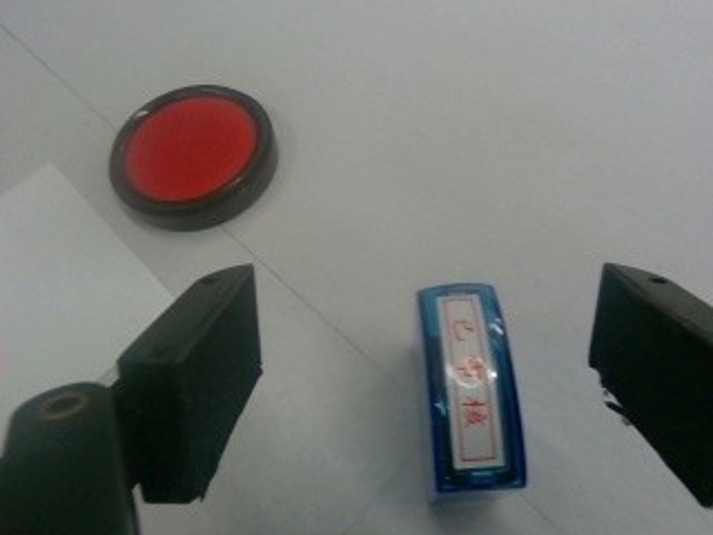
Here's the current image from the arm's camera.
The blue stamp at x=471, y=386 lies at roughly 102 mm from the camera.
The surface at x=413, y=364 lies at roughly 165 mm from the camera.
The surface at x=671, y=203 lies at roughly 180 mm from the camera.
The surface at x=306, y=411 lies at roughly 163 mm from the camera.
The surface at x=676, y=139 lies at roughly 193 mm from the camera.
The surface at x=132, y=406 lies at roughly 68 mm from the camera.
